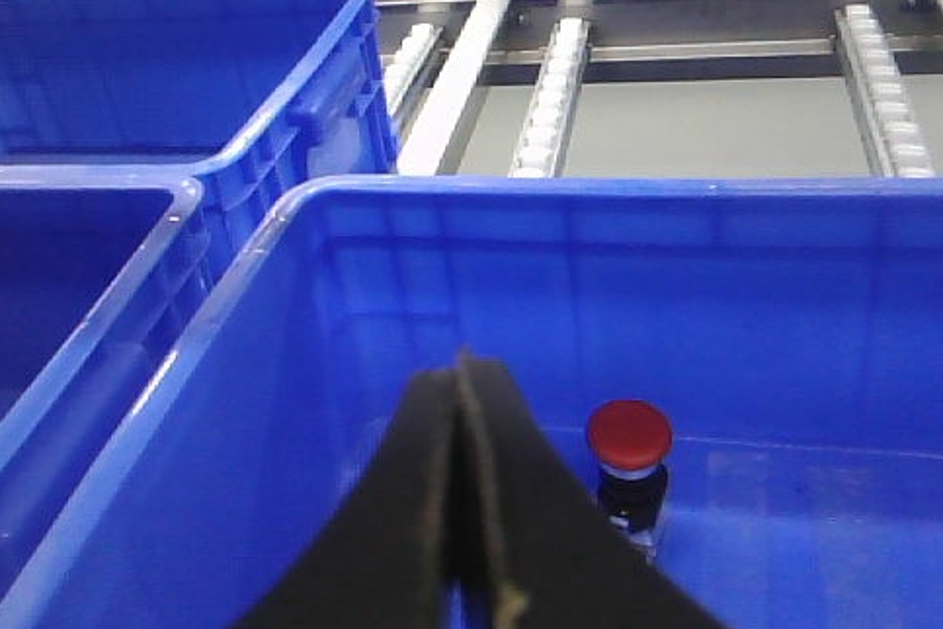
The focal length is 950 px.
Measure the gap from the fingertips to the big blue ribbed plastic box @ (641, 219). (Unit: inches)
From the fingertips, the distance to the big blue ribbed plastic box @ (641, 219) comes to 13.3 inches.
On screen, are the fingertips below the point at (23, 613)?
No.
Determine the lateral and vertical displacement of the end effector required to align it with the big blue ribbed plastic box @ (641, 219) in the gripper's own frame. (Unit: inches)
To center the big blue ribbed plastic box @ (641, 219) on the tool axis, the gripper moves 3.6 inches right and 4.1 inches down.
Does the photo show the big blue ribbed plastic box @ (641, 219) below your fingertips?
No.
